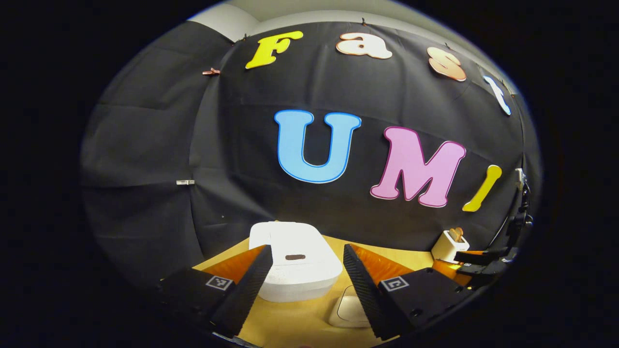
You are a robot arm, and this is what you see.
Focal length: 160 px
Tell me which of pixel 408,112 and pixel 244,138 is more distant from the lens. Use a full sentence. Out of pixel 408,112 and pixel 244,138, the one further from the camera is pixel 244,138.
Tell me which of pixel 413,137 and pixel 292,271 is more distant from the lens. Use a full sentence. Out of pixel 413,137 and pixel 292,271, the one further from the camera is pixel 413,137.
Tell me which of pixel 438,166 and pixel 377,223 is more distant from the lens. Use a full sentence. Out of pixel 438,166 and pixel 377,223, the one further from the camera is pixel 377,223.
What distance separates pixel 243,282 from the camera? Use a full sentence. The distance from the camera to pixel 243,282 is 7.3 cm.
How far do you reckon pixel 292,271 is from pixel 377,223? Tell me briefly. Straight-line distance, pixel 292,271 to pixel 377,223: 47.0 cm.
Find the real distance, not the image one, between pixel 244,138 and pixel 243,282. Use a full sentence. The segment joining pixel 244,138 and pixel 243,282 has a length of 71.9 cm.
